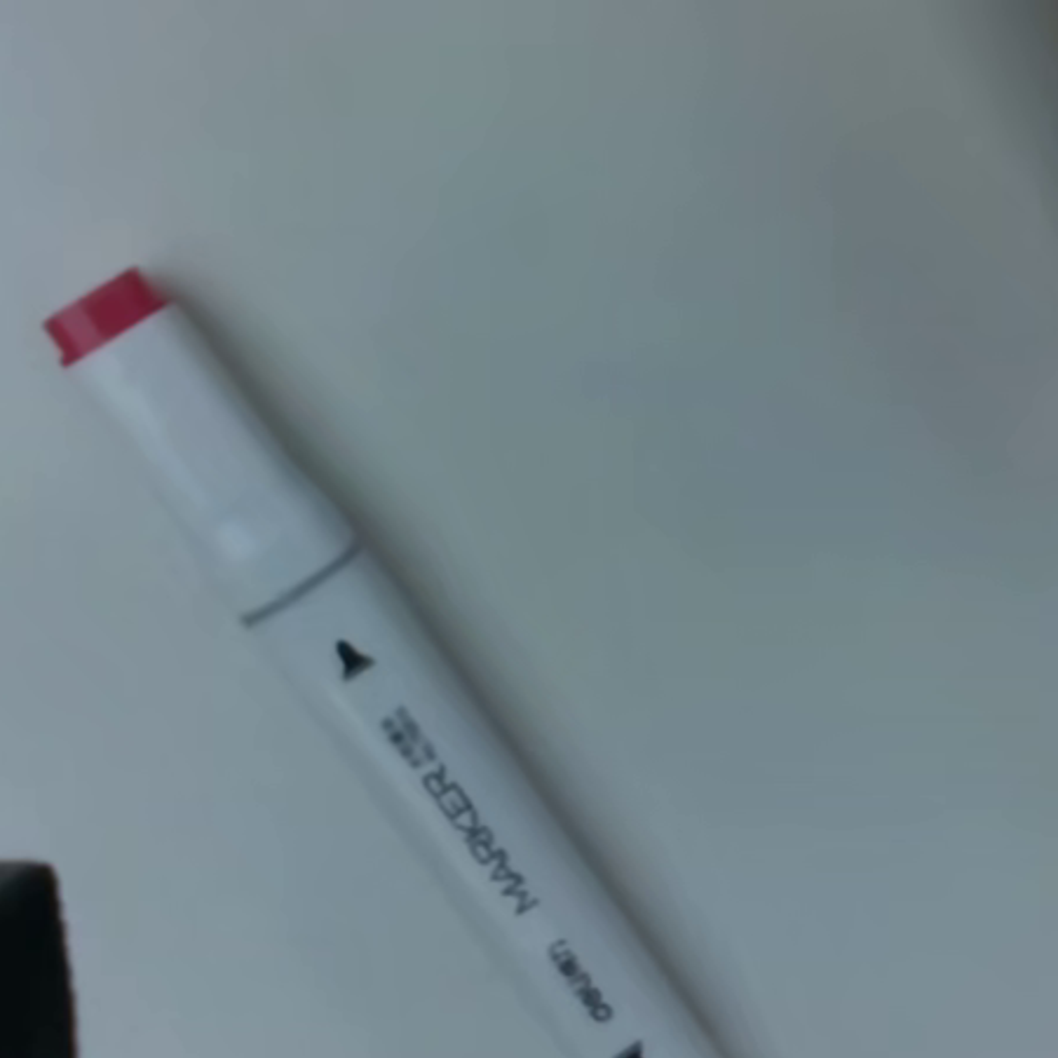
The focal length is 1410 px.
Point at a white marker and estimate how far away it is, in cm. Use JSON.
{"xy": [294, 573], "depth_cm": 15.4}
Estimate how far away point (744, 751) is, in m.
0.186
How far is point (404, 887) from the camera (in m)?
0.178
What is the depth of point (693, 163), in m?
0.169
